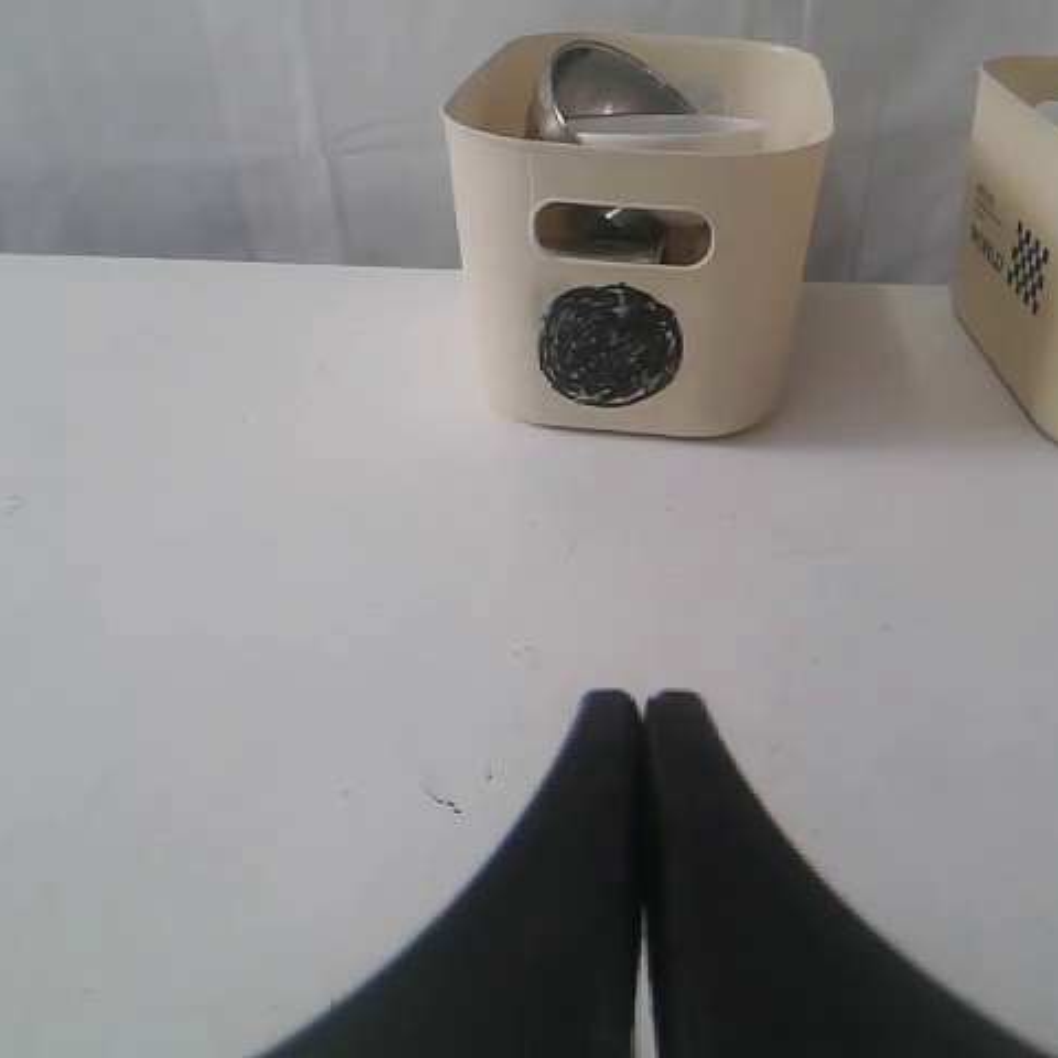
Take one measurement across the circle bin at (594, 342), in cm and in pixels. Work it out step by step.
Actual size ≈ 18.5 cm
Opposite edges: (458, 222), (808, 244)
Apparent size = √((808 - 458)² + (244 - 222)²) = 351 px
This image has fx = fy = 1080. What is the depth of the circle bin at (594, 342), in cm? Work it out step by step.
Distance = focal length × actual size / apparent size = 1080 × 18.5 / 351 = 56.9 cm
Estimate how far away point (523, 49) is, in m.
0.715
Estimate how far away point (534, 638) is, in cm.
44.3
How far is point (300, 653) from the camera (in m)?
0.434
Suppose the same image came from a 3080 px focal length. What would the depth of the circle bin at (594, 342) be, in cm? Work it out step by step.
Distance = focal length × actual size / apparent size = 3080 × 18.5 / 351 = 162.3 cm
